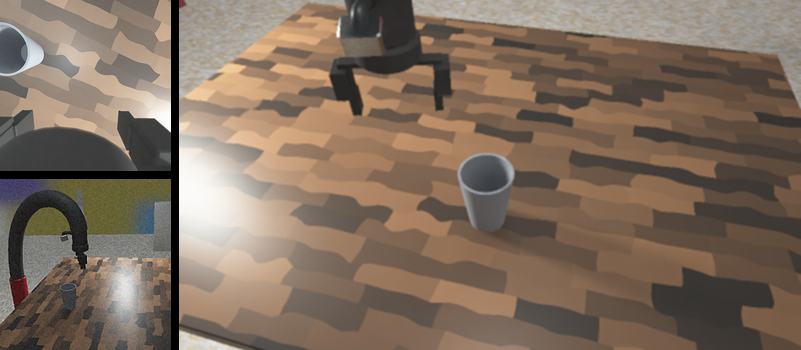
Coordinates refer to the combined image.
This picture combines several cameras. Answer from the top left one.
If I'm looking through this camera, how far away is pixel (94, 88)? 10.6 inches
Give me the range from the camera to the cup at pixel (17, 51). 9.2 inches
Between pixel (94, 88) and the cup at pixel (17, 51), what's the distance? 6.9 inches
